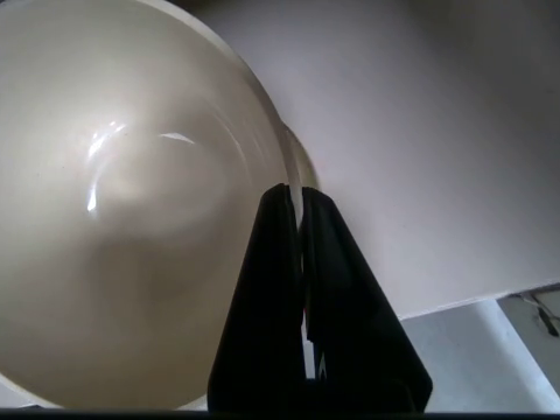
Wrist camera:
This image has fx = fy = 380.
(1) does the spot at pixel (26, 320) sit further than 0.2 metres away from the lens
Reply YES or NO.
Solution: NO.
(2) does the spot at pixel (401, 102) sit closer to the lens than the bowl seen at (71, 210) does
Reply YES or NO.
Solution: NO.
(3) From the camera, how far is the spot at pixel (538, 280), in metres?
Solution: 0.189 metres.
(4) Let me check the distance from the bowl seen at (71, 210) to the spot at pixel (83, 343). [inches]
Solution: 2.5 inches.
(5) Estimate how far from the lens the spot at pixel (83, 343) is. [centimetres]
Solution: 16.2 centimetres.
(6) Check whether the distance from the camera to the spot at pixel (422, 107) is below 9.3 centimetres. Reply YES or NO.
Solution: NO.
